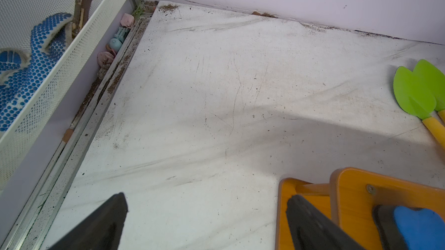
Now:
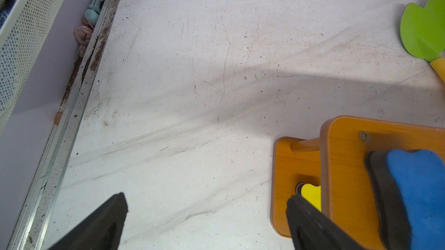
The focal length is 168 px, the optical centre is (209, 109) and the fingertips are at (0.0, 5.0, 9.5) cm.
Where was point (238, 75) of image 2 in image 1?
[247, 113]
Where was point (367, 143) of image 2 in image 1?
[374, 197]
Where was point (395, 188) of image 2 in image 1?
[403, 245]
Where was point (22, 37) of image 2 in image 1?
[71, 64]
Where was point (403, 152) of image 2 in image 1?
[408, 209]
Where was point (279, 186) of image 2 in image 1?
[283, 229]
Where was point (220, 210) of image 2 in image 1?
out of view
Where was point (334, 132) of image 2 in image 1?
[343, 183]
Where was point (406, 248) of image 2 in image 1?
out of view
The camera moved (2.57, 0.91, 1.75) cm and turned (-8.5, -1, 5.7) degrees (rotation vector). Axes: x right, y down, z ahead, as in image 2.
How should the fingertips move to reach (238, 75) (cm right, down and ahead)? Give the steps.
In image 1: (247, 113)
Lens distortion: small
Corrected for the turn = (247, 113) rotated by (8.5, 1, -5.7) degrees = (249, 84)
Disparity in x = 249 - 238 = 11 px
Pixels from centre = 249 - 209 = 40 px
Depth = (focal length * move right - pixels from centre * move ahead) / disparity = (168 * 2.57 - 40 * 1.75) / 11 = (431.76 - 70) / 11 = 361.76 / 11 = 32.9 cm
Right of the camera: about 5.8 cm
Down from the camera: about -6.2 cm
From the fingertips = (right, down, depth) - fingertips = (5.8, -6.2, 32.9) - (0.0, 5.0, 9.5) = (5.8, -11.2, 23.4) cm
Is that point where the fingertips would close? no
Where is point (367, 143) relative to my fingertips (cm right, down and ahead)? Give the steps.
In image 1: (374, 197)
Lens distortion: small
Corrected for the turn = (374, 197) rotated by (8.5, 1, -5.7) degrees = (377, 153)
Disparity in x = 377 - 367 = 10 px
Pixels from centre = 377 - 209 = 168 px
Depth = (focal length * move right - pixels from centre * move ahead) / disparity = (168 * 2.57 - 168 * 1.75) / 10 = (431.76 - 294) / 10 = 137.76 / 10 = 13.8 cm
Right of the camera: about 13.1 cm
Down from the camera: about 2.7 cm
From the fingertips = (right, down, depth) - fingertips = (13.1, 2.7, 13.8) - (0.0, 5.0, 9.5) = (13.1, -2.3, 4.3) cm
Is that point where the fingertips would close? no
